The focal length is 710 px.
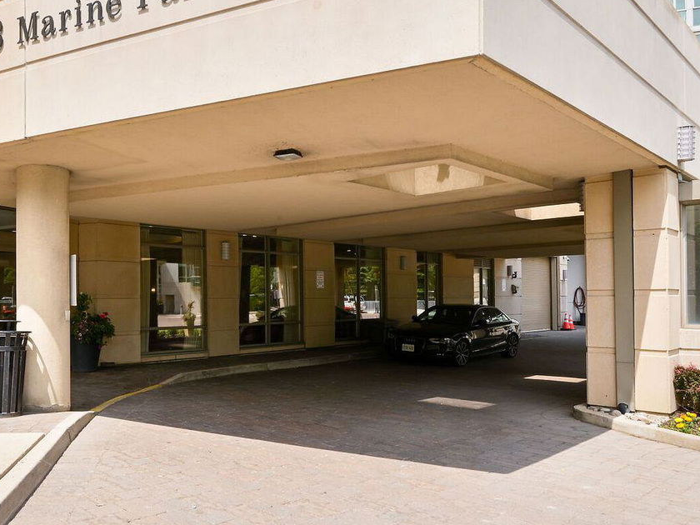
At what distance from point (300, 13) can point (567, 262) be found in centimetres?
3498

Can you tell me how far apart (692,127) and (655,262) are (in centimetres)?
193

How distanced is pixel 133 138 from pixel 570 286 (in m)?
34.1

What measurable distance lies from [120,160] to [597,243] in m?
6.69

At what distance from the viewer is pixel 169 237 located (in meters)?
15.6

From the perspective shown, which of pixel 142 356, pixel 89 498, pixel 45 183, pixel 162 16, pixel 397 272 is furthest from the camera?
pixel 397 272

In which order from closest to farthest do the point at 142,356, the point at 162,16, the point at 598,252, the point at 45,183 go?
the point at 162,16 < the point at 45,183 < the point at 598,252 < the point at 142,356

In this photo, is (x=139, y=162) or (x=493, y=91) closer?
(x=493, y=91)

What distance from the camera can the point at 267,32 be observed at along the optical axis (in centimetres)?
612

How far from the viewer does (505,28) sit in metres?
5.75

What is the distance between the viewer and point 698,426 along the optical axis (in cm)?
918

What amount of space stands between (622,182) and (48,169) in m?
7.79

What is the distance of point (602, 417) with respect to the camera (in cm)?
991

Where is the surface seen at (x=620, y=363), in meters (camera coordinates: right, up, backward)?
(3.53, -1.34, -10.37)

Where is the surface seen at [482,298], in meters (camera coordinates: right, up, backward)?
(5.08, -1.41, -29.82)

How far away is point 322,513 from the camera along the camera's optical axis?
563 centimetres

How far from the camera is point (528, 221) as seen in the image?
1651 centimetres

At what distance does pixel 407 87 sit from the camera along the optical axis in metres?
6.11

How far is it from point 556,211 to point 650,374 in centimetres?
577

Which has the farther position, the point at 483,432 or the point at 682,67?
the point at 682,67

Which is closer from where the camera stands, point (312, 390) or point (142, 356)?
point (312, 390)

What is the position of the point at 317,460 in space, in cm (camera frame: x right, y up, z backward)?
(-36, -199, -729)

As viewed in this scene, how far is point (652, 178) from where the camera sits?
33.8 ft
